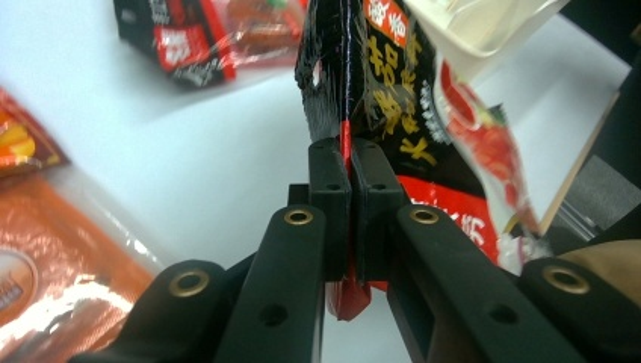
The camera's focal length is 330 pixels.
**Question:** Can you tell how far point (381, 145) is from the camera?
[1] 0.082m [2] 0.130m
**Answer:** [2] 0.130m

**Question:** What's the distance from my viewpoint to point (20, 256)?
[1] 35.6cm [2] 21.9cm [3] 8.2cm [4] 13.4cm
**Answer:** [4] 13.4cm

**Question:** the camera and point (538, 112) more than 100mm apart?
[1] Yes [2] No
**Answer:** [1] Yes

